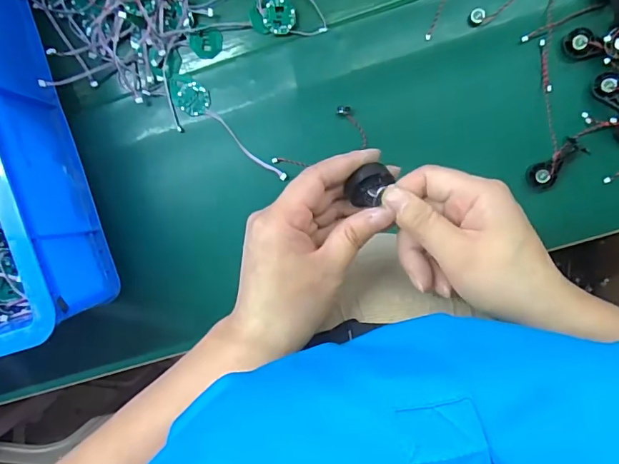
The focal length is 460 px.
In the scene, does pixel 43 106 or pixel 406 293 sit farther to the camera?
pixel 43 106

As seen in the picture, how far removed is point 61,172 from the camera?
1.600ft

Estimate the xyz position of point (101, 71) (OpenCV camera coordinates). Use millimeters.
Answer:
(-234, -181, 514)

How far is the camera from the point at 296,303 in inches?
9.46

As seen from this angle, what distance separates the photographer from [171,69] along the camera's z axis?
1.684 feet

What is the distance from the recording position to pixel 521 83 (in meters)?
0.485

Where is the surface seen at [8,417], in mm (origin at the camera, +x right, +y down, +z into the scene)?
(-583, 359, 885)

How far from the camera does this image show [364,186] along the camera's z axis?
0.271 meters

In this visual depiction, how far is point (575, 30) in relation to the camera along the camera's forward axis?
468 mm

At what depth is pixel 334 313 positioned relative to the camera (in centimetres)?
28.7

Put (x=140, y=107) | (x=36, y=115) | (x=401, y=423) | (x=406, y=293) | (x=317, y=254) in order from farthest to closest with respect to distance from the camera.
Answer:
(x=140, y=107)
(x=36, y=115)
(x=406, y=293)
(x=317, y=254)
(x=401, y=423)

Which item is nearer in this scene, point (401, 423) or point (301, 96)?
point (401, 423)

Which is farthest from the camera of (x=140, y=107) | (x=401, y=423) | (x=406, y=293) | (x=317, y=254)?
(x=140, y=107)

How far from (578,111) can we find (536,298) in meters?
0.341

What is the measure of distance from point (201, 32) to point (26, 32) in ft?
0.626

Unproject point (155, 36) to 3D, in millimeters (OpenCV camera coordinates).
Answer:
(-166, -211, 492)

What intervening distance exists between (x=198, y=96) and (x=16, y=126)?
0.581 feet

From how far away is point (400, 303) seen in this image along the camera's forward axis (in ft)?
0.934

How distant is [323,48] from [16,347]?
1.350 feet

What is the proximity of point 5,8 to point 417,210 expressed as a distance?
1.609 feet

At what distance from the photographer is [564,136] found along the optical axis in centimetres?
48.3

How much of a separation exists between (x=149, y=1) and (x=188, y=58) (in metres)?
0.066

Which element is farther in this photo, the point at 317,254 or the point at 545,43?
the point at 545,43
